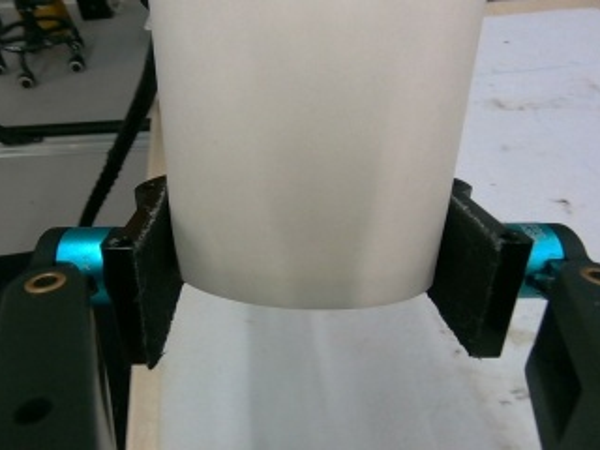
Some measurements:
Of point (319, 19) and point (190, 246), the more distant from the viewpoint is point (190, 246).
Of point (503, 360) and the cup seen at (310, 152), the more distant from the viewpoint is point (503, 360).
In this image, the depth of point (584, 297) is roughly 70 mm.
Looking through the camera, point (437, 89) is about 73 mm away.
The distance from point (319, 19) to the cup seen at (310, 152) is 21 mm.
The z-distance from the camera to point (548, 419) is 71 mm.
